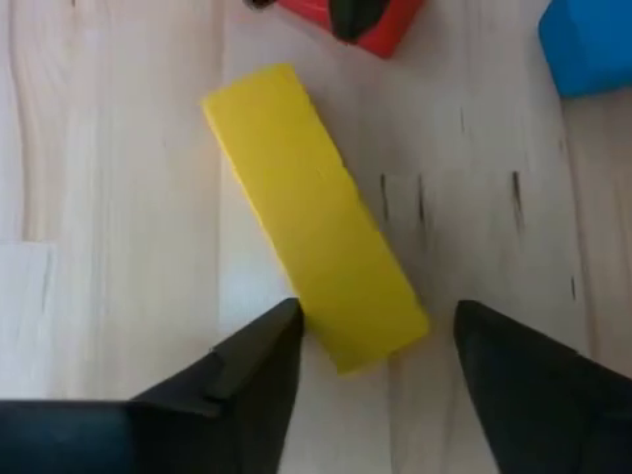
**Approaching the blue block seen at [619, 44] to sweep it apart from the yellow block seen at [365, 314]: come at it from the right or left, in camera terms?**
left

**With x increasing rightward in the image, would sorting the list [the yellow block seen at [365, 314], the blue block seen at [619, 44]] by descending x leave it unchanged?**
no

